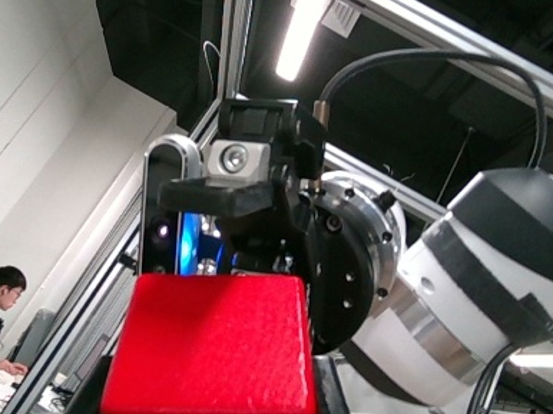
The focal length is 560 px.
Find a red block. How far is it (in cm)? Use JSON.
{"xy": [208, 401], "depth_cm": 11.6}
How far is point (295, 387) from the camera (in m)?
0.120
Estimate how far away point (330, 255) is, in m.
0.282
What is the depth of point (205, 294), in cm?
14.7
